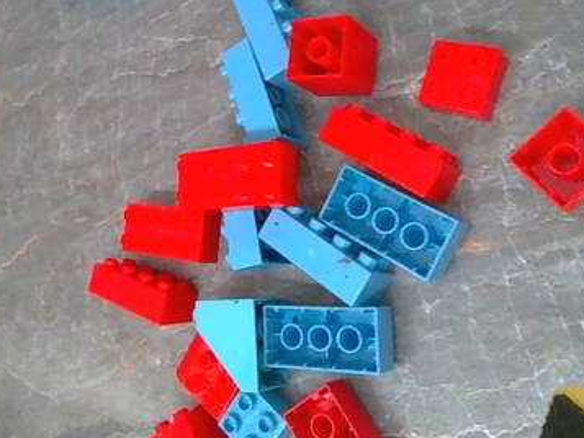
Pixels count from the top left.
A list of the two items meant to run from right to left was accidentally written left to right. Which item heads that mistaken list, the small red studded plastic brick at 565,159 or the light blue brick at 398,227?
the light blue brick
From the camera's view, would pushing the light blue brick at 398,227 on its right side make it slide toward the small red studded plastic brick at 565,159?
no
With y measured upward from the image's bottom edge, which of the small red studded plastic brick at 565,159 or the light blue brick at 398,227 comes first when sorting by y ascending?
the light blue brick
